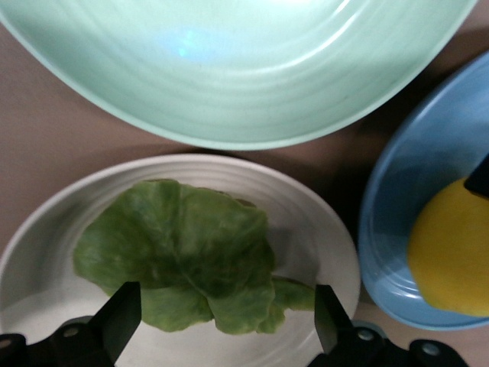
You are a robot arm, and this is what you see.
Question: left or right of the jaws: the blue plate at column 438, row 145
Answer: The answer is right.

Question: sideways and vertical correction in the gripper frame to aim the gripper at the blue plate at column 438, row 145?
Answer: You'd move 4.8in to the right and 3.4in up.

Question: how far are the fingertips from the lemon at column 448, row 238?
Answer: approx 4.7in

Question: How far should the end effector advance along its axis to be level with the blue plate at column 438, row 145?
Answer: Around 0.5in forward.

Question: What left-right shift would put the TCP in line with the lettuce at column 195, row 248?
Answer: Roughly 0.6in to the left.

